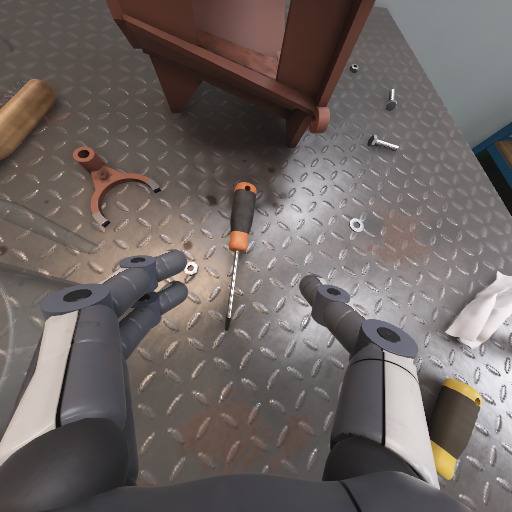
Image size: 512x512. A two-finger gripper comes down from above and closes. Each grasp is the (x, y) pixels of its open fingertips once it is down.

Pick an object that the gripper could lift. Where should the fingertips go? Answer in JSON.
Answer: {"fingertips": [[221, 252], [253, 256]]}

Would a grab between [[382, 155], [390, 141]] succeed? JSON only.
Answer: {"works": true}

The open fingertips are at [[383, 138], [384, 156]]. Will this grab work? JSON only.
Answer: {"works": true}

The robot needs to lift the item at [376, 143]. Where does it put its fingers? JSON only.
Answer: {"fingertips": [[379, 135], [383, 157]]}

